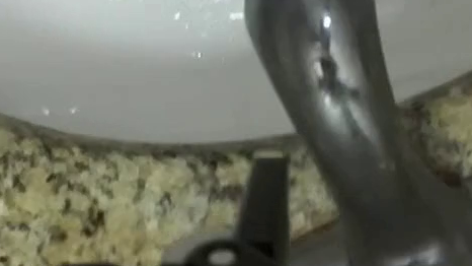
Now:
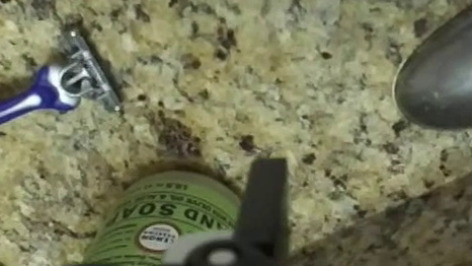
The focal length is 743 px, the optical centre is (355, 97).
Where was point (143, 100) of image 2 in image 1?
[4, 261]
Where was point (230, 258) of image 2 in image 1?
on the gripper
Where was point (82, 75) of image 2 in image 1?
out of view
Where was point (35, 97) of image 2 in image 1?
out of view
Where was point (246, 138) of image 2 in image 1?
out of view
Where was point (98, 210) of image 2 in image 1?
out of view
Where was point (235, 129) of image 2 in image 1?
out of view
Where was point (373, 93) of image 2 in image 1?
out of view
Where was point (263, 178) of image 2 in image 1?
on the gripper
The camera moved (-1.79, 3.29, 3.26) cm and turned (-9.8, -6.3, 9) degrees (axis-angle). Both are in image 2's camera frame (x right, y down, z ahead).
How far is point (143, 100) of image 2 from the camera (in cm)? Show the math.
In image 1: (4, 261)
Lens distortion: small
Corrected for the turn = (4, 261) rotated by (9.8, 6.3, -9) degrees = (125, 170)
Parallax in y = 170 − 100 = 70 px
Pixels from centre = 170 − 97 = 73 px
Depth = (focal length × move down − pixels from centre × move ahead) ÷ parallax = (743 × 3.29 − 73 × 3.26) ÷ 70 = (2444.47 − 237.98) ÷ 70 = 2206.49 ÷ 70 = 31.5 cm
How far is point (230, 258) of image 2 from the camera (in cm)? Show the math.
In image 1: it moves with the camera, so can't triangulate
Estimated depth ≈ 11.5 cm
